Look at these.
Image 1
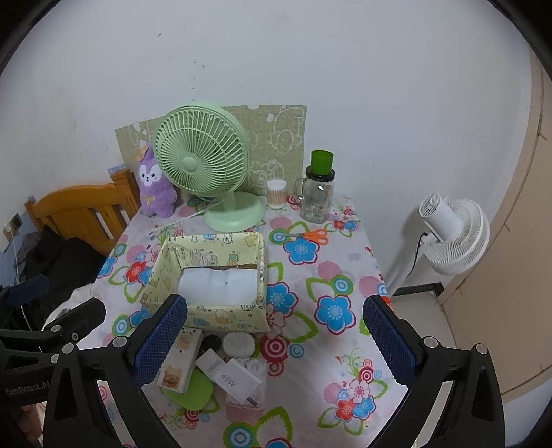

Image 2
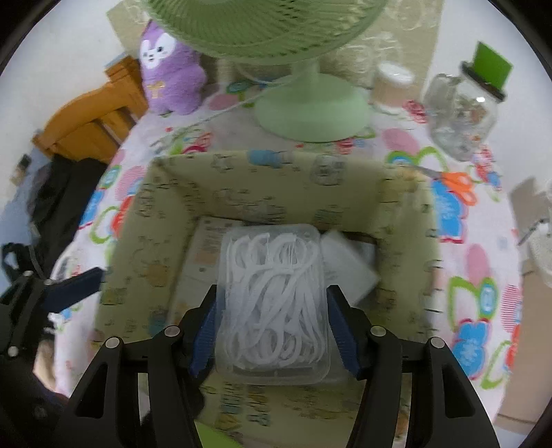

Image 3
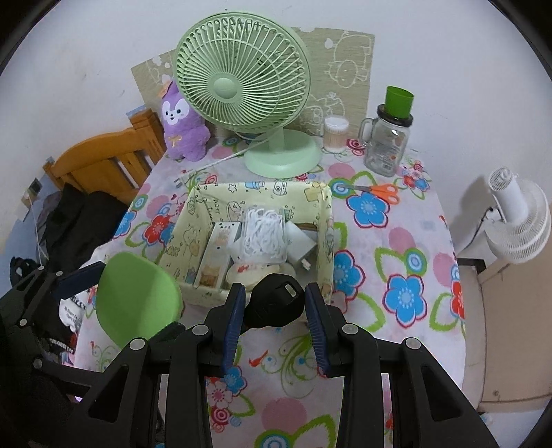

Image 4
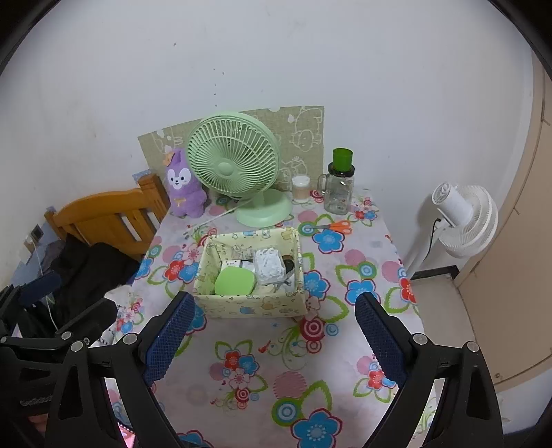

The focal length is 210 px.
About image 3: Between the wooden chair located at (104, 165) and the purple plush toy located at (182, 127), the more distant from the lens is the wooden chair.
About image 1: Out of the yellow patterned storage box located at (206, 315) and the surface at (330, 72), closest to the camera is the yellow patterned storage box located at (206, 315).
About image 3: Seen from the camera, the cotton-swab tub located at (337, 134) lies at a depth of forty centimetres.
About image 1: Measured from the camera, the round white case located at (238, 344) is thirty-one centimetres away.
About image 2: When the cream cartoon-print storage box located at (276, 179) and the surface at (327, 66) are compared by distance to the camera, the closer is the cream cartoon-print storage box located at (276, 179).
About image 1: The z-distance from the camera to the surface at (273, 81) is forty-three centimetres.
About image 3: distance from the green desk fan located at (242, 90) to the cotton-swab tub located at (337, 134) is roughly twenty-five centimetres
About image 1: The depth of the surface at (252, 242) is thirty-nine centimetres.
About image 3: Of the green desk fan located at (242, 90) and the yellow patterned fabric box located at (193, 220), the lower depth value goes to the green desk fan.
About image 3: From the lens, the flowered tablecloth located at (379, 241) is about thirty-two centimetres away.
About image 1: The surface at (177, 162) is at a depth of thirty-seven centimetres.
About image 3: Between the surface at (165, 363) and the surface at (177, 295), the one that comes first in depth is the surface at (165, 363).
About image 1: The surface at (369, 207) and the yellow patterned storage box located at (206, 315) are sixty-four centimetres apart.
